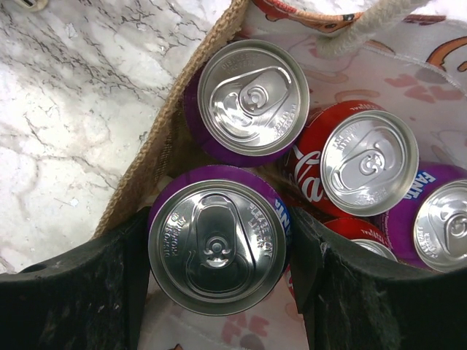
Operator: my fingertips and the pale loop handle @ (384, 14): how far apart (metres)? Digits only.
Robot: 0.106
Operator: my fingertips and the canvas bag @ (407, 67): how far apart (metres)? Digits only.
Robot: 0.113
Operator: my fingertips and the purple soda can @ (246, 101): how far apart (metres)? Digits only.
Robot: 0.057
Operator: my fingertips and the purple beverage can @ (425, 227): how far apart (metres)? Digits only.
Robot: 0.115
